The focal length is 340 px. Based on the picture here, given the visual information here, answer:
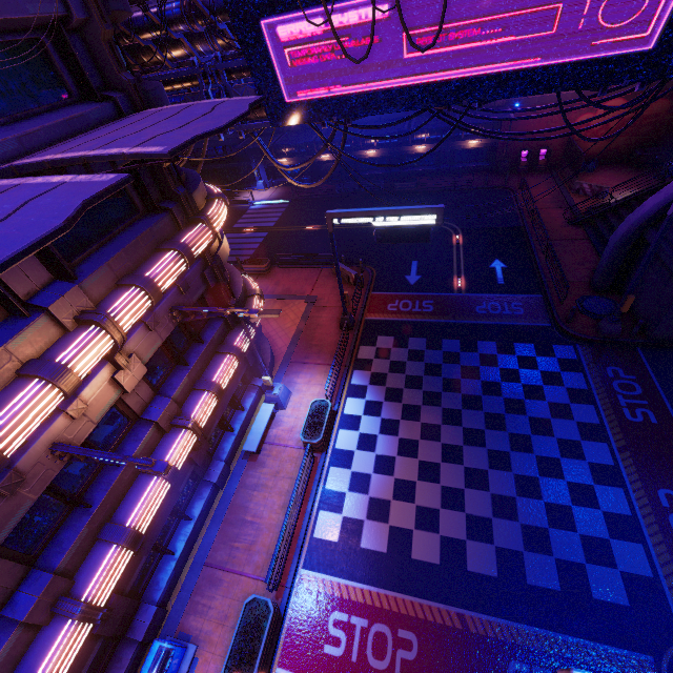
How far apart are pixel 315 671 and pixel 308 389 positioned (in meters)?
10.5

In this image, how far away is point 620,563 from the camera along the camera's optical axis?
35.7 feet

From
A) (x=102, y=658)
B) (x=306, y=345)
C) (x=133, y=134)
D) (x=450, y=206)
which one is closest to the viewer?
(x=133, y=134)

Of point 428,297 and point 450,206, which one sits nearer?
point 428,297

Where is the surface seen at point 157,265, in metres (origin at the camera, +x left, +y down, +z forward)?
(5.20, -2.06, 9.76)

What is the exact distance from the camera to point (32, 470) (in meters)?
7.48

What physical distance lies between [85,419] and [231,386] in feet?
21.7

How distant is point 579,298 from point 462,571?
1615cm

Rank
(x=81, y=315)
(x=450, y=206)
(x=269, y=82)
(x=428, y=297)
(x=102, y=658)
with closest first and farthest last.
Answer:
(x=81, y=315), (x=102, y=658), (x=269, y=82), (x=428, y=297), (x=450, y=206)

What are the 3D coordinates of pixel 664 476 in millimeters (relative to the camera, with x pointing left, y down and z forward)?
(-12100, 5186, 12430)

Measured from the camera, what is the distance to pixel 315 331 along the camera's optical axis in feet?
68.1

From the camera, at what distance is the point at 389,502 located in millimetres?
13258

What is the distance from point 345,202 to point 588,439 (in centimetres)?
2896

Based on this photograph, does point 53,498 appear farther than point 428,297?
No

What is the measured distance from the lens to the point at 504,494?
12820 mm

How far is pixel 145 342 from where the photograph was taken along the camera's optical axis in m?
10.3

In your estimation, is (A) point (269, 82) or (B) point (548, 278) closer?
(A) point (269, 82)

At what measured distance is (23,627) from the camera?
24.5 ft

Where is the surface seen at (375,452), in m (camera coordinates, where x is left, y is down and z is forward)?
(-1.73, 5.11, 14.80)

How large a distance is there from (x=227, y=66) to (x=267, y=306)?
13230 millimetres

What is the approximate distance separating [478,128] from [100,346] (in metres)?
15.8

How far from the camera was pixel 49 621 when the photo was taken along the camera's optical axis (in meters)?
7.88

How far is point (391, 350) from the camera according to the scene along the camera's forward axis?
62.2 feet
